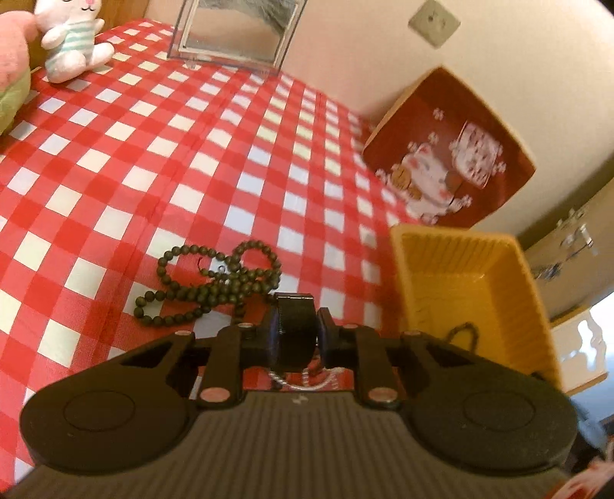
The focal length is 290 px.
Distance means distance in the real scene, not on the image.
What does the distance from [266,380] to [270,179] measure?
210 mm

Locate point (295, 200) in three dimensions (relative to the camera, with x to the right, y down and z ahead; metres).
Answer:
(-0.004, -0.048, 0.314)

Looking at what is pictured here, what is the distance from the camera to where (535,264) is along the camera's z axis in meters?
0.66

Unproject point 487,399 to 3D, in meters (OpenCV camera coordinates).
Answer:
(0.045, 0.037, 0.050)

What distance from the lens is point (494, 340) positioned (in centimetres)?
28.8

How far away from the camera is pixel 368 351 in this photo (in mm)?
82

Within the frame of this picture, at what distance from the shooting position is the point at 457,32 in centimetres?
38.9

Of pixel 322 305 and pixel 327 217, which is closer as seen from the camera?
pixel 322 305

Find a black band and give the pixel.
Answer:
[295,326]

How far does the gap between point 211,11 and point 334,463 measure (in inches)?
19.85

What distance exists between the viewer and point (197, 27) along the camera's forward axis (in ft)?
1.07

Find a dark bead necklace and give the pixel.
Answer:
(214, 280)

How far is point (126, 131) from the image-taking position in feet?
0.80

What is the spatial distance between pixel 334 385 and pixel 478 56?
65.0cm

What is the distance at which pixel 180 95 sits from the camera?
316 millimetres

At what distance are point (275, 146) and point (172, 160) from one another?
14.3cm

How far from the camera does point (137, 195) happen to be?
217mm

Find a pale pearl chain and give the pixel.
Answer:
(307, 377)

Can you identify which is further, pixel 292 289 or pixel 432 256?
pixel 432 256

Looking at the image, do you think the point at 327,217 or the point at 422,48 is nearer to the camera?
the point at 327,217
